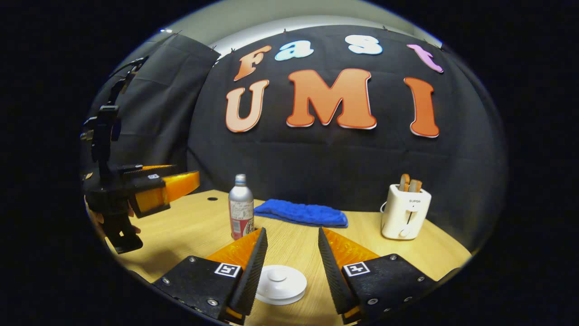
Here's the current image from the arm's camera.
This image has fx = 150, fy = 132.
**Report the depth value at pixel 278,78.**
approx. 599 millimetres

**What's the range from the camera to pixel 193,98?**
approx. 790 millimetres

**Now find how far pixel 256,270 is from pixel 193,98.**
approx. 1197 millimetres

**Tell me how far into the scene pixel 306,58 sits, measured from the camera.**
approx. 530 millimetres

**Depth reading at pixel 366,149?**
approx. 488 millimetres

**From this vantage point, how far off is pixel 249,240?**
approx. 122 millimetres

